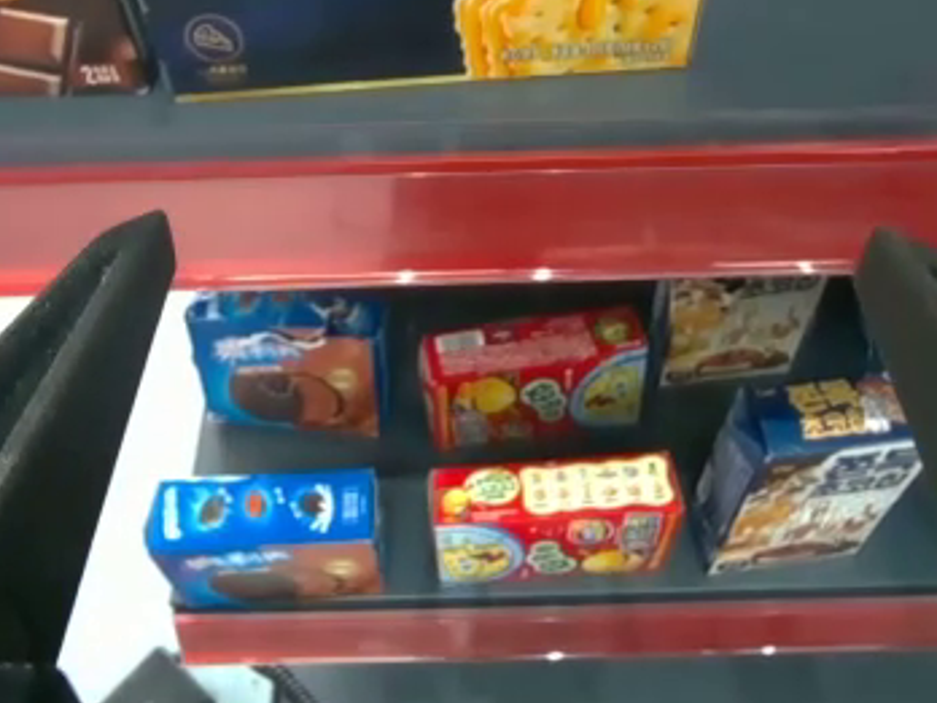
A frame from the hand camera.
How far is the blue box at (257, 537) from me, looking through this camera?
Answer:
Roughly 18.5 inches
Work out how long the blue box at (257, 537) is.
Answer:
Roughly 4.7 inches
